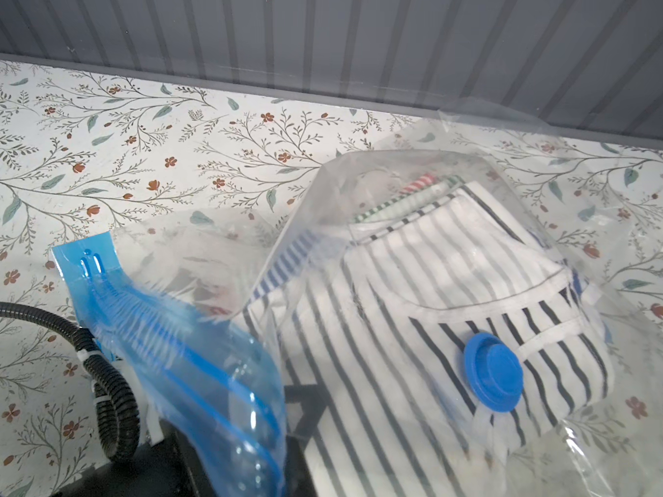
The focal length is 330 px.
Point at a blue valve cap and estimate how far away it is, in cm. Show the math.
Pixel: (492, 373)
Edge pixels: (473, 392), (513, 352)
Span in the image = √((513 − 473)² + (392 − 352)²) = 57 px
Actual span ≈ 4.3 cm
Distance = focal length × actual span ÷ span in the image = 330 × 4.3 ÷ 57 = 24.9 cm
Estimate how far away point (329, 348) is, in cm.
25.9
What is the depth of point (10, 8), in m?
0.504
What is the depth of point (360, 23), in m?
0.420
